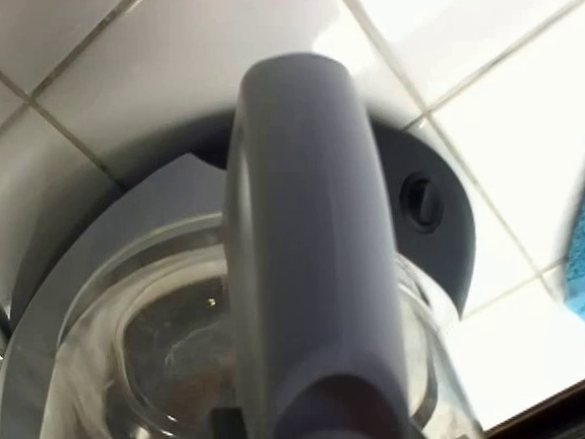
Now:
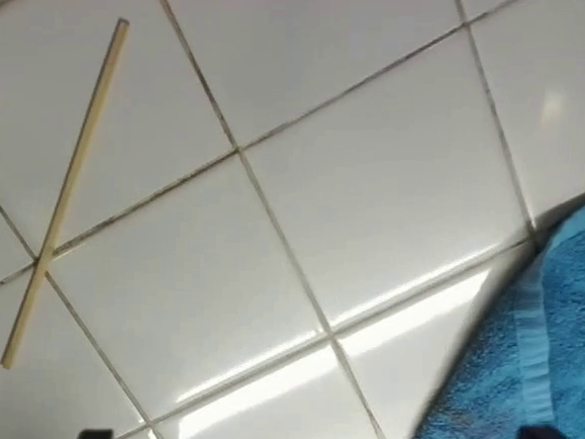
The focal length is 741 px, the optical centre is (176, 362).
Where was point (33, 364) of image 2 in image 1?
out of view
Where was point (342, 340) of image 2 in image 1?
out of view
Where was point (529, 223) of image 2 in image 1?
out of view
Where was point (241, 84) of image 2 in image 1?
out of view
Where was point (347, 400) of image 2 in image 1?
out of view
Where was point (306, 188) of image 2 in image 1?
out of view
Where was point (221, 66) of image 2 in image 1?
out of view
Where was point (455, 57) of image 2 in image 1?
out of view
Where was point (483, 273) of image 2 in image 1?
out of view
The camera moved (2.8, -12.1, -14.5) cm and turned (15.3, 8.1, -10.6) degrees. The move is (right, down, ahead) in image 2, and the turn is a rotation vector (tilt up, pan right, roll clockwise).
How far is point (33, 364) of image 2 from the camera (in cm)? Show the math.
Same point in image 1: out of view, so can't triangulate
Depth ≈ 39.7 cm
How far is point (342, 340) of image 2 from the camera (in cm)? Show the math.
Same point in image 1: out of view, so can't triangulate
Depth ≈ 39.7 cm
